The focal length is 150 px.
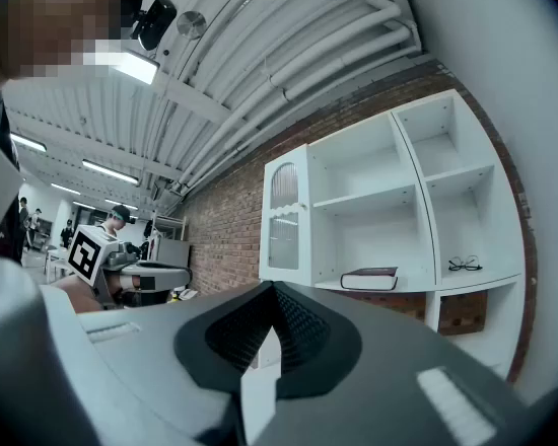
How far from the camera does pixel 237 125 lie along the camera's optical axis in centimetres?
147.5

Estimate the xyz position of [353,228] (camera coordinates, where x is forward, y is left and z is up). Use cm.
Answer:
(71.5, -36.7, -3.1)

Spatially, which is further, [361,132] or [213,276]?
[213,276]

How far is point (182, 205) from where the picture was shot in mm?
3851

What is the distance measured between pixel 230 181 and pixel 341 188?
1.553m

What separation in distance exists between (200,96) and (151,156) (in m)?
2.021

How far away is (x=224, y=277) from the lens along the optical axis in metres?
1.579

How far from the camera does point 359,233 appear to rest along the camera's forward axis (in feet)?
2.263

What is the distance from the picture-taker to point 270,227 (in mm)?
767

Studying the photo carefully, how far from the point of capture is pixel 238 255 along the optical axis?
4.805 feet

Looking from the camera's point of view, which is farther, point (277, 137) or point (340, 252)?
point (277, 137)

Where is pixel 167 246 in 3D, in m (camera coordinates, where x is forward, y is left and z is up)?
(2.211, 1.829, -0.423)

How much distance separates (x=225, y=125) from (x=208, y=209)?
4.599 feet

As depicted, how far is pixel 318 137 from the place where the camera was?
104.6 cm

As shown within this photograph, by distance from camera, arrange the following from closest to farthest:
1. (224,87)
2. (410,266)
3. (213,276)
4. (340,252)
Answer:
(410,266)
(340,252)
(224,87)
(213,276)

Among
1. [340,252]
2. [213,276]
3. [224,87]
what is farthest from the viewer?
[213,276]

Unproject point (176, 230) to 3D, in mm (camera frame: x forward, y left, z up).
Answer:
(3548, 2664, -235)

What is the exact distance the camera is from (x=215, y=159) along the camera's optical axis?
1.816m

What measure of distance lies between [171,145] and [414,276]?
327.3 cm

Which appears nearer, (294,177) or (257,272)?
(294,177)

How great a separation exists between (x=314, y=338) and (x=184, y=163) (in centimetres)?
347.0

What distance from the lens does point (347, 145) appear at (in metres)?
0.649

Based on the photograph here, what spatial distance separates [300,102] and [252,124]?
0.485m
